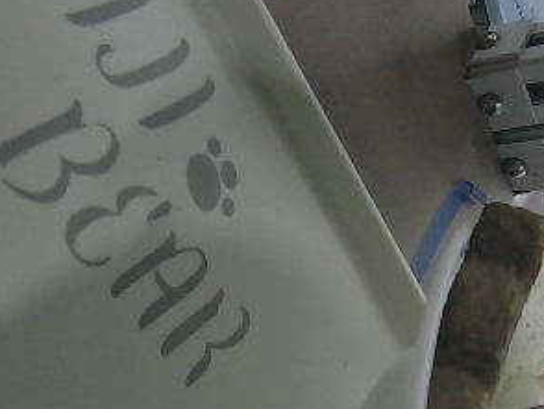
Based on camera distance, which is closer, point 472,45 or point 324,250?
point 324,250

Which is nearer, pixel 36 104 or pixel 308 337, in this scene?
pixel 36 104

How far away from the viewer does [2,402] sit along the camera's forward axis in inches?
6.74

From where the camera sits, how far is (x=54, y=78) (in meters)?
0.191

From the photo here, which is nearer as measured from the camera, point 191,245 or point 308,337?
point 191,245

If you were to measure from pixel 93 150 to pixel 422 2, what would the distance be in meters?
0.173

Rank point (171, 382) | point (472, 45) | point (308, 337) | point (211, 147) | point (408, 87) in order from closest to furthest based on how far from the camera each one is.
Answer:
point (171, 382) → point (211, 147) → point (308, 337) → point (408, 87) → point (472, 45)

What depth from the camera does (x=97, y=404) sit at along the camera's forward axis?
189 mm

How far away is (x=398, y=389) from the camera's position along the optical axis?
0.544ft

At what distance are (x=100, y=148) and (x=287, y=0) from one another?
0.291ft

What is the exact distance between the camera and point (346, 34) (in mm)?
284

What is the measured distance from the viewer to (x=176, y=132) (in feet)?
0.717

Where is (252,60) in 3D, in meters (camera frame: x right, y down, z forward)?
(-0.005, -0.039, 0.238)

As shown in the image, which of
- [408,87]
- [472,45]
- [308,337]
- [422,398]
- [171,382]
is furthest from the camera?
[472,45]

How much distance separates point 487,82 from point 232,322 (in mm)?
170

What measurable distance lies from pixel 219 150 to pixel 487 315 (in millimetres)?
89

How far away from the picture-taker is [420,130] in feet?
1.043

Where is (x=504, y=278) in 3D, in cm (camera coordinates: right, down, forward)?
(4.8, 1.5, 17.7)

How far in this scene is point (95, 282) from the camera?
193mm

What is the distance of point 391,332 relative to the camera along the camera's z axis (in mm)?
287

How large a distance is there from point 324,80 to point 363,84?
23 mm

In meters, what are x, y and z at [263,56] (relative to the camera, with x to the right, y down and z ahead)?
(-0.002, -0.039, 0.237)

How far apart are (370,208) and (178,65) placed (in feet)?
0.252
